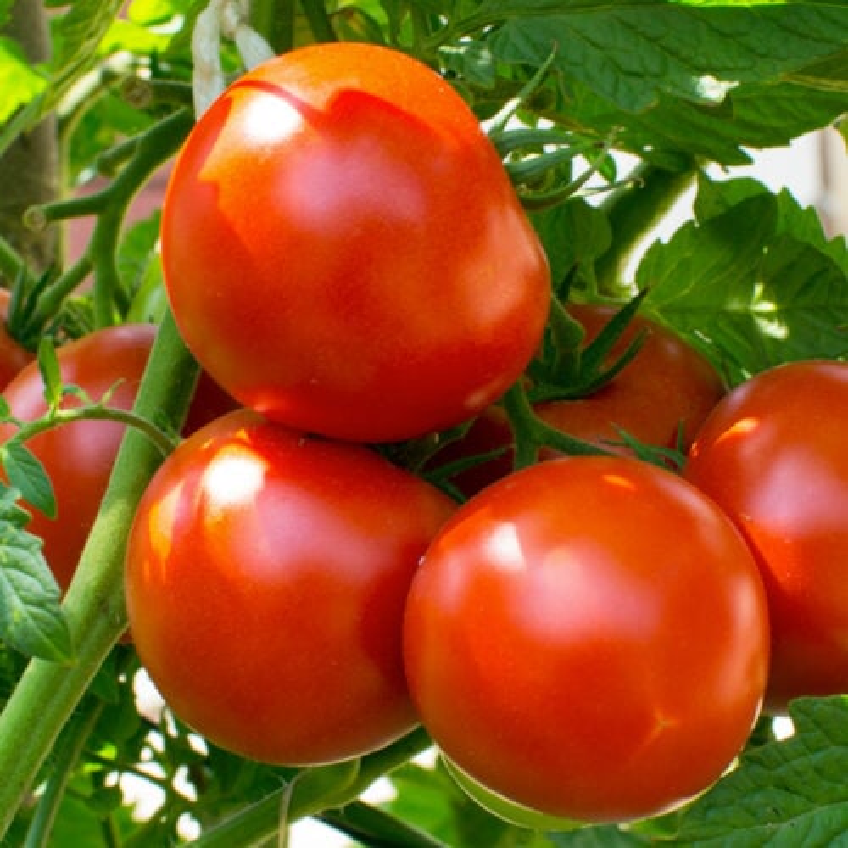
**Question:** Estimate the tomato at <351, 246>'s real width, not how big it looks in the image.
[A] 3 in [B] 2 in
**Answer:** A

